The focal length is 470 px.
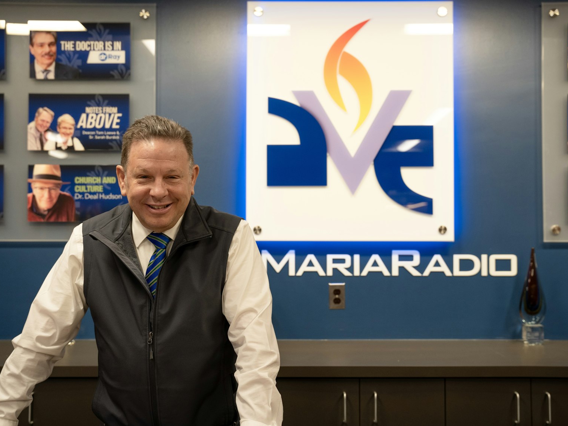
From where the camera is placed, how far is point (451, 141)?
249 cm

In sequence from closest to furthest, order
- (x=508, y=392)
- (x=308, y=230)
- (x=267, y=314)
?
(x=267, y=314)
(x=508, y=392)
(x=308, y=230)

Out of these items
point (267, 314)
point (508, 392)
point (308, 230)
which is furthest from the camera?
point (308, 230)

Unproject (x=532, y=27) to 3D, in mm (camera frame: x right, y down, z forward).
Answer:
(1336, -995, 2542)

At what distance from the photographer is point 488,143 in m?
2.53

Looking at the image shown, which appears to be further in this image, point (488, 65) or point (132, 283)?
point (488, 65)

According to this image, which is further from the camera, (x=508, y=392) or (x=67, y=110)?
(x=67, y=110)

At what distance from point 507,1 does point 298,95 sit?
48.8 inches

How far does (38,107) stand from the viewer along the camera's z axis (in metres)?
2.52

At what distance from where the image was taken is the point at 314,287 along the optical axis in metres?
2.52

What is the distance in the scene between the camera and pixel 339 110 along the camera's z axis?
2513 mm

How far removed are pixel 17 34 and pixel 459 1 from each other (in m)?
2.38

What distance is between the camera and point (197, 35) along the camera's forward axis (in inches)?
100

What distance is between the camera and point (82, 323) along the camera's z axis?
247 centimetres

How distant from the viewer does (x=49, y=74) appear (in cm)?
253

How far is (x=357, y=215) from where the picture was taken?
98.2 inches

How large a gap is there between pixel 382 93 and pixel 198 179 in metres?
1.08

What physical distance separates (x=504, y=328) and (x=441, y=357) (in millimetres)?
574

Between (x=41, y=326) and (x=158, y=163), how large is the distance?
1.99ft

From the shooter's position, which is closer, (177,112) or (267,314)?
(267,314)

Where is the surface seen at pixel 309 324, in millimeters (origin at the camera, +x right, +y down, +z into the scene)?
(133, 588, 2508)

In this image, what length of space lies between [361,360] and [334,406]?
0.75 feet

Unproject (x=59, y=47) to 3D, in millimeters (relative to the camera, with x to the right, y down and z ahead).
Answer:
(-1203, -885, 2532)
